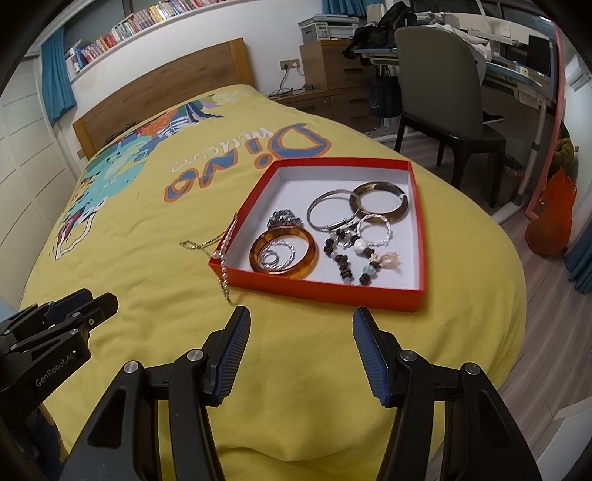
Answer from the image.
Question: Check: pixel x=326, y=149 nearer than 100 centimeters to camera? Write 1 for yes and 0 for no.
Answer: 1

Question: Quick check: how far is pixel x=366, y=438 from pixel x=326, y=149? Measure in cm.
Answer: 43.6 centimeters.

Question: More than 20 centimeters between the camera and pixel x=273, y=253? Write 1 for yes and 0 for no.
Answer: 1

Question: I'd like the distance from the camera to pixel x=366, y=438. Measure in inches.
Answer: 4.8 inches.

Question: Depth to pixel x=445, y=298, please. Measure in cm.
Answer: 17.7 centimeters.

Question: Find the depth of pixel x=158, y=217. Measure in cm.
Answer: 35.0 centimeters.

